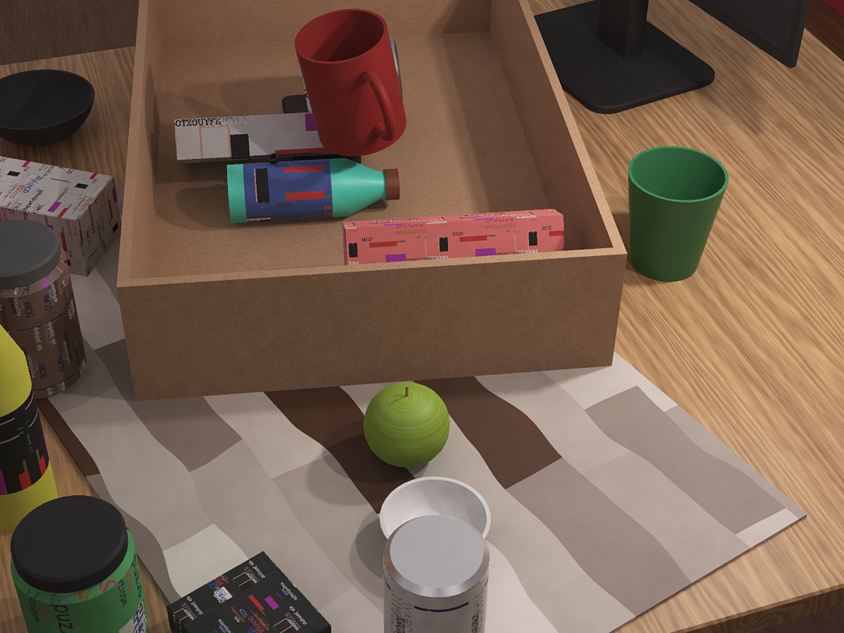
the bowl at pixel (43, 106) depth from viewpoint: 1.45 metres
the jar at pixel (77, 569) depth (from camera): 0.85 metres
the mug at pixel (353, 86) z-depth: 1.19 metres
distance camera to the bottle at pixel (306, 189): 1.27 metres
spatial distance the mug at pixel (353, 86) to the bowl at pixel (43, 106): 0.43 metres
